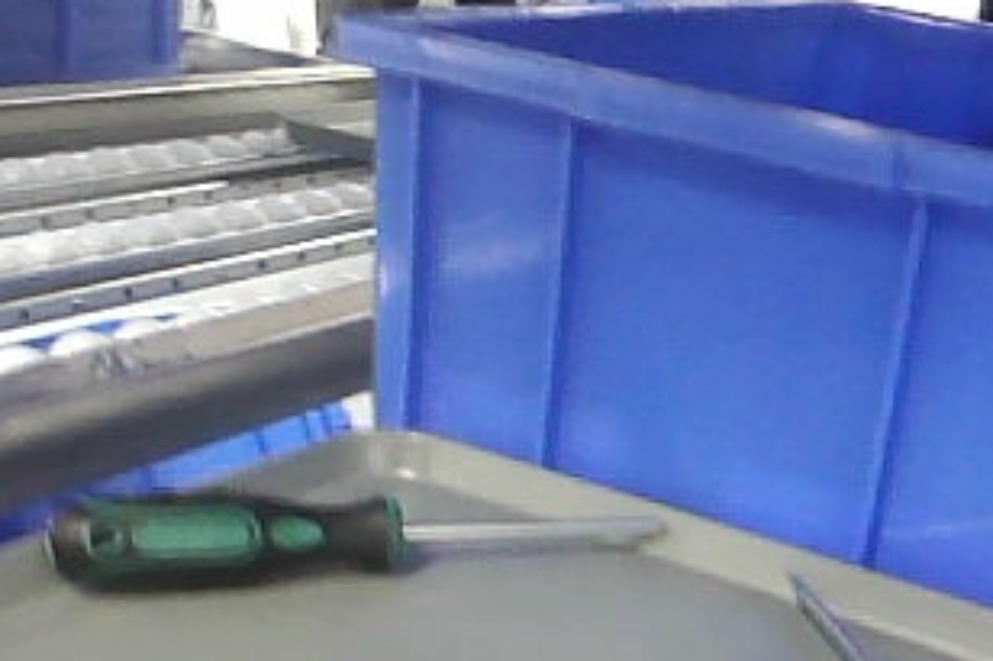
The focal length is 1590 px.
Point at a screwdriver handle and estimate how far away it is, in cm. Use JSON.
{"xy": [198, 536], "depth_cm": 50.6}
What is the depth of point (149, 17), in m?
1.391
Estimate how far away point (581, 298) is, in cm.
59.2
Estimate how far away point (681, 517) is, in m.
0.593
